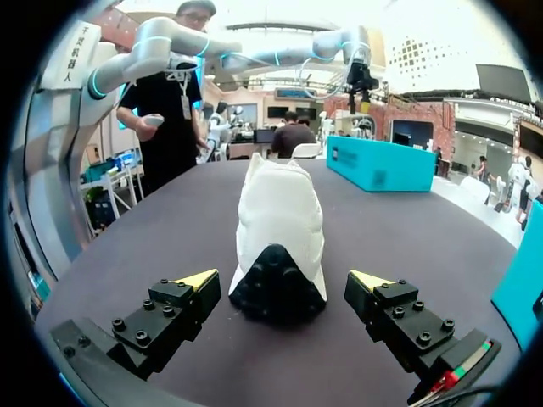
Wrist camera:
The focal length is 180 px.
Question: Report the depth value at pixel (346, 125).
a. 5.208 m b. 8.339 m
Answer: a

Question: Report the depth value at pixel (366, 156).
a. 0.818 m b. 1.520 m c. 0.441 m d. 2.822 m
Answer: c

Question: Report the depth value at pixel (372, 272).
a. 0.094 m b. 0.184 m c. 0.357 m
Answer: b

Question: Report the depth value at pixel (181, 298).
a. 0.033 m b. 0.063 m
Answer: b

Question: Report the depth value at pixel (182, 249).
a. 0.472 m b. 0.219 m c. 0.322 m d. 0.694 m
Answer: b

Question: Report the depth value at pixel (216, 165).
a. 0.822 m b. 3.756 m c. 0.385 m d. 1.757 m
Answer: a

